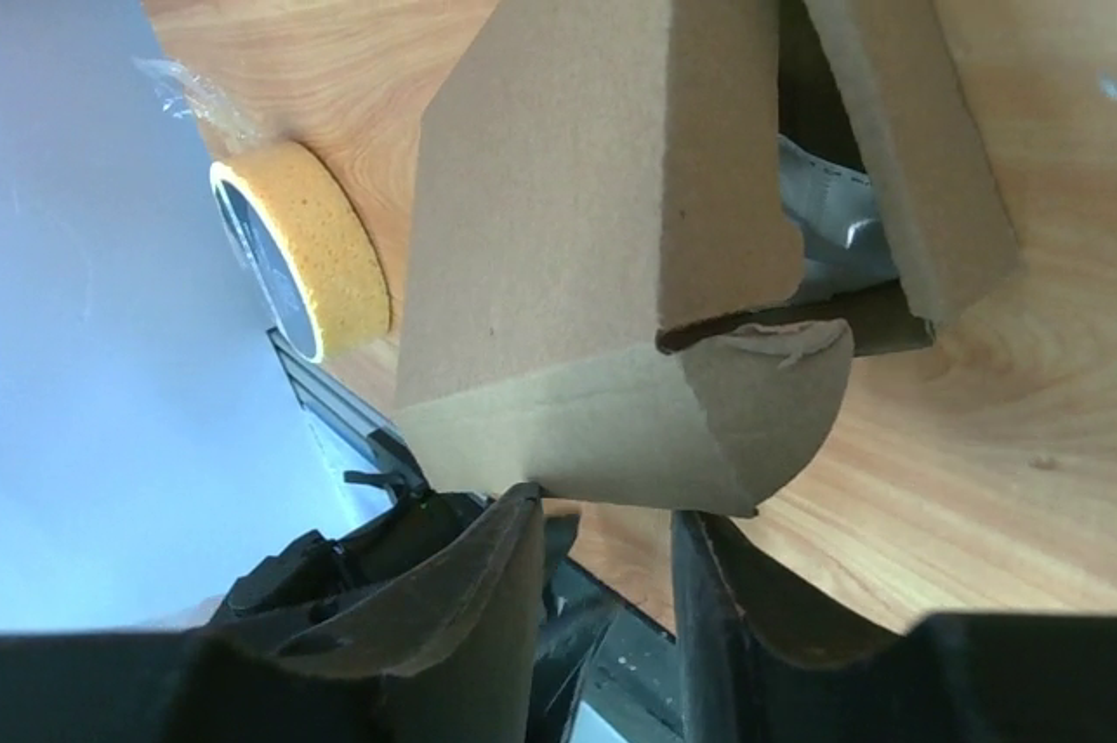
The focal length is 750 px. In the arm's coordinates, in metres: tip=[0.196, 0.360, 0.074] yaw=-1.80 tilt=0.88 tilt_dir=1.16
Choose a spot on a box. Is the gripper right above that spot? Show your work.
Box: at (615, 374)
Going straight down, the gripper lands at: (781, 374)
Gap right in the picture ≈ 0.015 m, ignoring height (the point only appears left of the landing spot because of the viewpoint)
Gap up in the picture ≈ 0.045 m
Picture right, in the arm's axes = (cos(yaw), sin(yaw)) = (cos(-1.80), sin(-1.80)) = (-0.227, -0.974)
Picture up, in the arm's axes = (-sin(yaw), cos(yaw)) = (0.974, -0.227)
Move = gap right * picture right + gap up * picture up = 0.015 * (-0.227, -0.974) + 0.045 * (0.974, -0.227) = (0.040, -0.025) m
New position = tip + move = (0.196, 0.360) + (0.040, -0.025) = (0.236, 0.335) m
Length of the move = sqrt(0.040^2 + (-0.025)^2) = 0.047 m
Lined up (within 0.02 m)? 0.047 >= 0.02, so no
